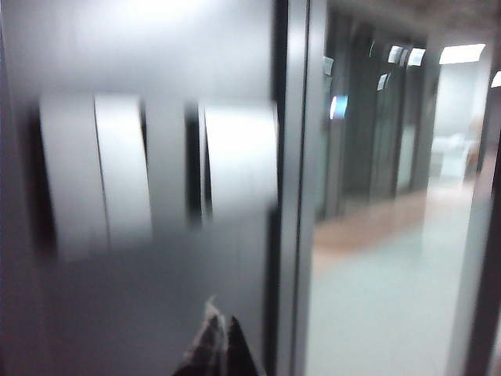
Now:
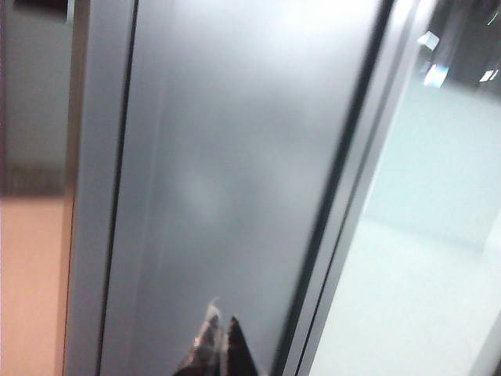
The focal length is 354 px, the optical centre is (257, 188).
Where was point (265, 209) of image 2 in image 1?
out of view
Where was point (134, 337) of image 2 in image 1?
out of view
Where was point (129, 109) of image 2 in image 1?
out of view
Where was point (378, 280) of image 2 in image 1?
out of view
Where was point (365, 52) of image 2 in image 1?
[263, 351]
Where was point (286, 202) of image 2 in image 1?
out of view
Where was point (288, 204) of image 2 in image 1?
out of view
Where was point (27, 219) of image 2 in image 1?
out of view
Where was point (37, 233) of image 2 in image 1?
out of view
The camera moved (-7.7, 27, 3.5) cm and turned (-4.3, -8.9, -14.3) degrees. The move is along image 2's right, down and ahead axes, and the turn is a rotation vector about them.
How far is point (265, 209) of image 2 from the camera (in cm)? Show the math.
In image 1: out of view, so can't triangulate
Depth by eye ≈ 35.6 cm
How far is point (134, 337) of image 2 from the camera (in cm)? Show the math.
In image 1: out of view, so can't triangulate
Depth by eye ≈ 32.3 cm
